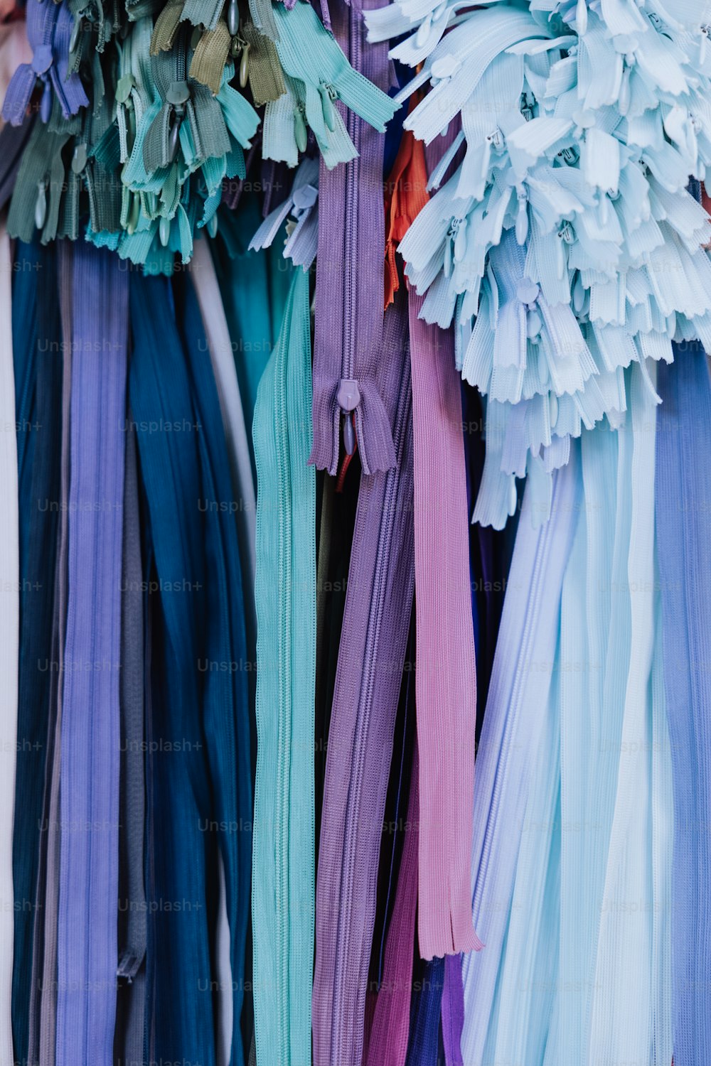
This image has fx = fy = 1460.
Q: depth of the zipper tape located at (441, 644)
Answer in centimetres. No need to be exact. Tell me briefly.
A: Around 63 cm.
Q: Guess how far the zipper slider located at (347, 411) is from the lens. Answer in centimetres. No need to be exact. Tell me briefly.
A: The depth is 62 cm.
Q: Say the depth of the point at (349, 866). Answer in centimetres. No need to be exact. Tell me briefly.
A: 62 cm.
